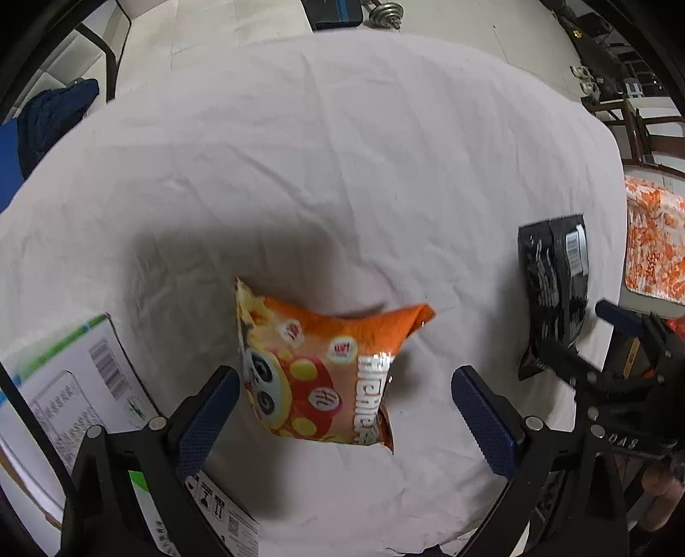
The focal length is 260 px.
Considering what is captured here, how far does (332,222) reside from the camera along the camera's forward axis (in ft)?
0.351

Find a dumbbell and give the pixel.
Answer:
(385,15)

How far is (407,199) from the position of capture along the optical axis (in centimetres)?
10.9

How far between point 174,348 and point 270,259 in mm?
70

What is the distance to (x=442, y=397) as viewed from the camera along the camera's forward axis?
0.500 ft

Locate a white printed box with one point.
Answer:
(72, 385)

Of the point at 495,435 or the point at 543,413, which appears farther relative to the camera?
the point at 543,413

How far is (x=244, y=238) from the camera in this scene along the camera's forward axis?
0.102m

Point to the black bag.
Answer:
[552,291]

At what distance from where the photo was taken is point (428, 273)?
12.3cm

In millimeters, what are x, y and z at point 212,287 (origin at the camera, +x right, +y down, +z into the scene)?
(-58, -2, 107)

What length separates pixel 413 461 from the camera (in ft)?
0.566

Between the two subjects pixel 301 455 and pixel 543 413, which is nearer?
pixel 301 455

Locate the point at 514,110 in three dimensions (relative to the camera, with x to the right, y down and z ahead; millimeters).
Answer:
(101, -106, 102)

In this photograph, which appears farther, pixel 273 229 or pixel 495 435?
pixel 273 229

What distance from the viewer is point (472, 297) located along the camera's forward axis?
13.2 cm

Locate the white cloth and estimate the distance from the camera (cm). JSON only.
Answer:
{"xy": [342, 150], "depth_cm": 9.8}

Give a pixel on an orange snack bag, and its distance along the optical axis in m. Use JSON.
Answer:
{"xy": [317, 372], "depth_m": 0.096}

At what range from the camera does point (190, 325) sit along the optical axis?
0.110m

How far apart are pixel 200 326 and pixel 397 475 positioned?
0.187 m

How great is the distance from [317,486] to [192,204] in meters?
0.208
